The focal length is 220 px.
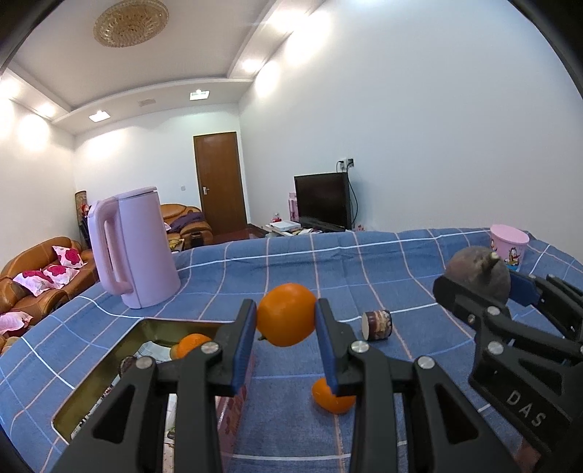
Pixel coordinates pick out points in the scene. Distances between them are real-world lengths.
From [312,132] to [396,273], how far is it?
1.983 metres

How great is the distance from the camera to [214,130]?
3.783m

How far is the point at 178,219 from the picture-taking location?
3190 millimetres

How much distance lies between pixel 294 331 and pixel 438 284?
3.45 inches

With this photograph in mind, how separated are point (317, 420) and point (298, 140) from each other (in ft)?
8.097

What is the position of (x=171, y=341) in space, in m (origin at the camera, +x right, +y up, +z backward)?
(-0.145, -0.119, -0.241)

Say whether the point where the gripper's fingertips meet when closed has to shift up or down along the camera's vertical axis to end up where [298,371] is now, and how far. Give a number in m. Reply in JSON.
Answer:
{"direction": "down", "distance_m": 0.089}

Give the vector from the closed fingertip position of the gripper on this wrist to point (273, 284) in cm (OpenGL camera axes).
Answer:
(-2.0, -2.8, -26.2)

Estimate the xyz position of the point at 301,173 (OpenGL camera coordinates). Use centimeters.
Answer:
(17.7, 83.6, -235.3)

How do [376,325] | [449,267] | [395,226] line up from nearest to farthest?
[449,267] → [376,325] → [395,226]

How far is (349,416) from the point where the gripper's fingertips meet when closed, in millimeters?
118

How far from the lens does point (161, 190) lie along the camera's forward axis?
3566 millimetres

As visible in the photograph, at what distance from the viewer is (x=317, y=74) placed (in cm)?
160.7

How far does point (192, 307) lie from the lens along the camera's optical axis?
1.096 feet

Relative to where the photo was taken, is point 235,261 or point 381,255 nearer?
point 381,255

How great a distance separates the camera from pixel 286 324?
0.112m

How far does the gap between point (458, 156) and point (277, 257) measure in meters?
1.128

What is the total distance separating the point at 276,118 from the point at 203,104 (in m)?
2.141

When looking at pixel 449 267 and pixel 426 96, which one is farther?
pixel 426 96

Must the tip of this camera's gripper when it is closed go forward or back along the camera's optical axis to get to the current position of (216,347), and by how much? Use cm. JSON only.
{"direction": "back", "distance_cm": 5.4}

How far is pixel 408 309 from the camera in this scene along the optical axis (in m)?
0.271

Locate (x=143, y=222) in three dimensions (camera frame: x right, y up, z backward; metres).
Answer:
(-0.246, 0.045, -0.330)

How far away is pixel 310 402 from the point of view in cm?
16.2

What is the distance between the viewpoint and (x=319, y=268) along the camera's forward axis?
40.1 centimetres

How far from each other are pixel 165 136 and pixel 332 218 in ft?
11.822

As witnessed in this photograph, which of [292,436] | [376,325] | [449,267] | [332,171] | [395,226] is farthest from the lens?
[332,171]
